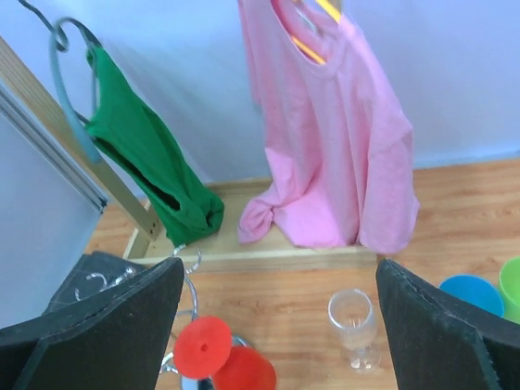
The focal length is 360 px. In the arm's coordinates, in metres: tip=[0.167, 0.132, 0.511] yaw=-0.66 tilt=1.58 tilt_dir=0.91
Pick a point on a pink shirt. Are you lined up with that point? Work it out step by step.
Pink shirt: at (338, 130)
Going straight down, the gripper lands: below the image
Error right in the image ≈ 0.024 m
Error up in the image ≈ 0.346 m
Image right, in the arm's axes = (cos(yaw), sin(yaw)) = (cos(-0.66), sin(-0.66)) = (0.790, -0.613)
Image up, in the arm's axes = (-sin(yaw), cos(yaw)) = (0.613, 0.790)
Move = error right × image right + error up × image up = 0.024 × (0.790, -0.613) + 0.346 × (0.613, 0.790) = (0.231, 0.259) m
New position = tip + move = (0.167, 0.132) + (0.231, 0.259) = (0.398, 0.391) m
Length of the move = √(0.231² + 0.259²) = 0.347 m
Lined up (within 0.02 m)? 0.347 ≥ 0.02, so no
